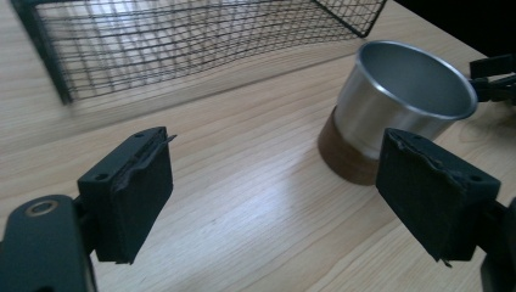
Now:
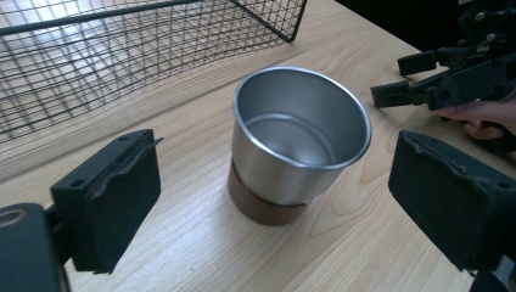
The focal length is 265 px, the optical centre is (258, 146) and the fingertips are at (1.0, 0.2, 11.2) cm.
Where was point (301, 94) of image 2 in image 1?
[399, 69]
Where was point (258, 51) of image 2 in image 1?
[331, 42]
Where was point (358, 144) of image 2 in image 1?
[461, 108]
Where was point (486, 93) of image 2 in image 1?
out of view
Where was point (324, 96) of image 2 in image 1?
[422, 73]
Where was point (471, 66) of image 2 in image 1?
out of view
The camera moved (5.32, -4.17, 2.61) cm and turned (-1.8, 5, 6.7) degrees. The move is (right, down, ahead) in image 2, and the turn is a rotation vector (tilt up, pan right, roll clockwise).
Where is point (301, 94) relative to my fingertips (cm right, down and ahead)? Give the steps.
Same point in image 1: (399, 69)
Lens distortion: small
Corrected for the turn = (399, 69) rotated by (1.8, -5, -6.7) degrees = (362, 49)
Parallax in x = 362 - 301 = 61 px
Pixels from centre = 362 - 258 = 104 px
Depth = (focal length * move right - pixels from centre * move ahead) / parallax = (265 * 5.32 - 104 * 2.61) / 61 = (1409.8 - 271.44) / 61 = 1138.36 / 61 = 18.7 cm
Right of the camera = (x - centre x) * depth / focal length = (301 - 258) * 18.7 / 265 = 3.0 cm
Down from the camera = (y - centre y) * depth / focal length = (94 - 146) * 18.7 / 265 = -3.7 cm
Offset = (right, down, depth) - fingertips = (3.0, -3.7, 18.7) - (1.0, 0.2, 11.2) = (2.0, -3.9, 7.5) cm
Would the fingertips close on that exact spot? no
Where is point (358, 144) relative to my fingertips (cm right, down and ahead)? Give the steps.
Same point in image 1: (461, 108)
Lens distortion: small
Corrected for the turn = (461, 108) rotated by (1.8, -5, -6.7) degrees = (422, 81)
Parallax in x = 422 - 358 = 64 px
Pixels from centre = 422 - 258 = 164 px
Depth = (focal length * move right - pixels from centre * move ahead) / parallax = (265 * 5.32 - 164 * 2.61) / 64 = (1409.8 - 428.04) / 64 = 981.76 / 64 = 15.3 cm
Right of the camera = (x - centre x) * depth / focal length = (358 - 258) * 15.3 / 265 = 5.8 cm
Down from the camera = (y - centre y) * depth / focal length = (144 - 146) * 15.3 / 265 = -0.1 cm
Offset = (right, down, depth) - fingertips = (5.8, -0.1, 15.3) - (1.0, 0.2, 11.2) = (4.8, -0.3, 4.1) cm
Would the fingertips close on that exact spot? no
